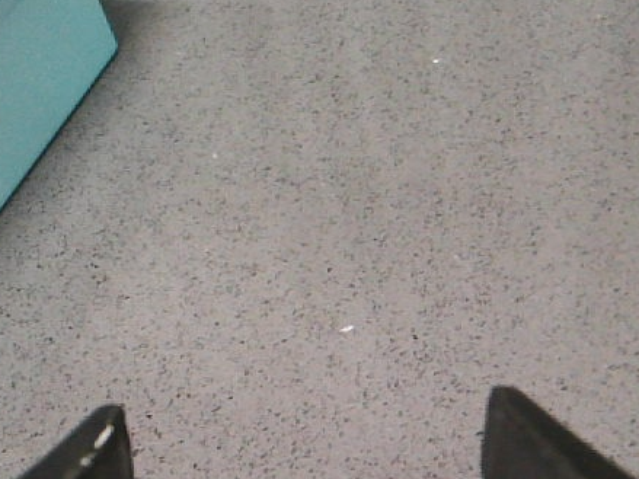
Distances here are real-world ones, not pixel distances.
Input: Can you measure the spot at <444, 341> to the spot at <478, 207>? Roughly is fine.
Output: About 3 in apart.
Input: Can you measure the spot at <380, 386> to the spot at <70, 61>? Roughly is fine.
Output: About 12 in apart.
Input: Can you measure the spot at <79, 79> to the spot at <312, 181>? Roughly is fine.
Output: About 8 in apart.
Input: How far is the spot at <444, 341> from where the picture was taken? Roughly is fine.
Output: Estimated at 14 in.
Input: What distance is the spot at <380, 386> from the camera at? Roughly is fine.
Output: 13 in.
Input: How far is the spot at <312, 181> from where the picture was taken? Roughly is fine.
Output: It's roughly 16 in from the lens.
